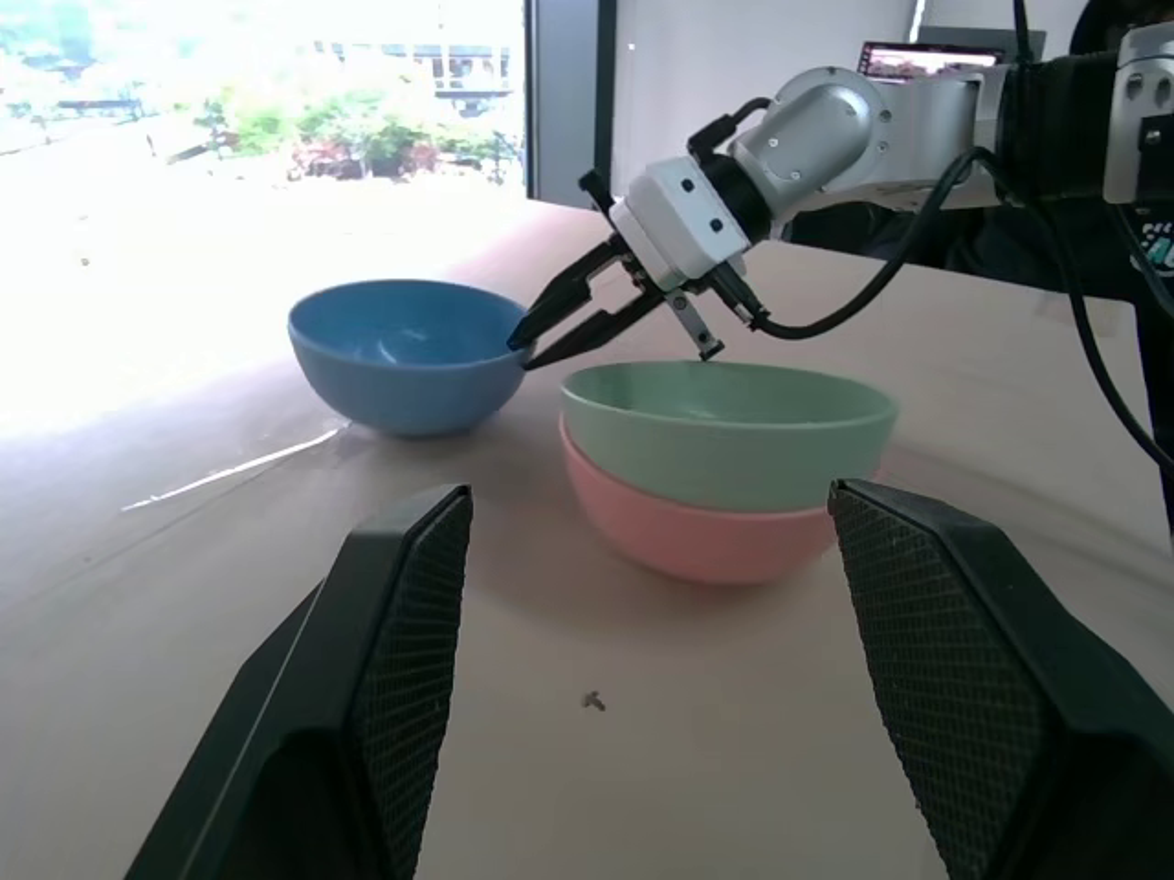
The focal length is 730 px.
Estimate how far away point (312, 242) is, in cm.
69.6
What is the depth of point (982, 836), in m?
0.066
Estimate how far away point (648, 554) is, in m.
0.276
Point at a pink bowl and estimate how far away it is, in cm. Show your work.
Pixel: (697, 530)
Opposite edges: (572, 479), (807, 562)
Apparent size = sqrt((807 - 572)^2 + (562 - 479)^2) = 249 px
Physical size: about 9.5 cm
Depth = focal length * physical size / apparent size = 730 * 9.5 / 249 = 27.9 cm
